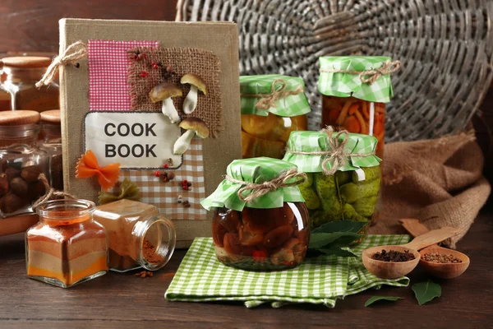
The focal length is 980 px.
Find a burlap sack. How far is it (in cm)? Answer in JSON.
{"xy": [432, 184], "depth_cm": 115.8}
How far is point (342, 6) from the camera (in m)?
1.18
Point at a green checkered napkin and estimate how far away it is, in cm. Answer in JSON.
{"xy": [276, 283], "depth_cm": 87.5}
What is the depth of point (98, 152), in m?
0.99
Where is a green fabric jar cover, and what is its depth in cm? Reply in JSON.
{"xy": [259, 178], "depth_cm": 87.9}
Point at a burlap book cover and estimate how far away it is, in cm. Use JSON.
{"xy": [131, 104], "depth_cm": 99.0}
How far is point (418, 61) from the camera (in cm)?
118.5
